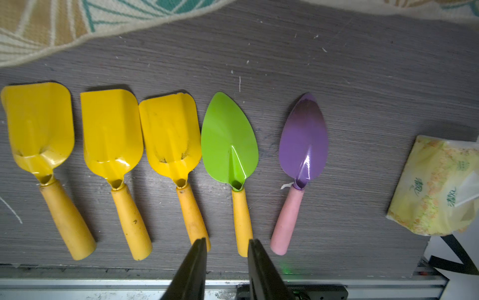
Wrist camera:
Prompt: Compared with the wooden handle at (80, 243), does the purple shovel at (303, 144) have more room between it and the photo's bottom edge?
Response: Yes

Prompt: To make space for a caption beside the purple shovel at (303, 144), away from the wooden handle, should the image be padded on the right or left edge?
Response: Right

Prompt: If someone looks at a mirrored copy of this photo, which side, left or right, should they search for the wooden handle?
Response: Right

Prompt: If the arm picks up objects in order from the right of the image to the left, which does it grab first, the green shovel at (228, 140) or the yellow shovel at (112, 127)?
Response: The green shovel

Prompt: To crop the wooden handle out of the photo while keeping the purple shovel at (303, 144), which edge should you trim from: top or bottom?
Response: Bottom

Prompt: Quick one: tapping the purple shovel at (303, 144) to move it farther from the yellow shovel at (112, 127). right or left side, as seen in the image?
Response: Left

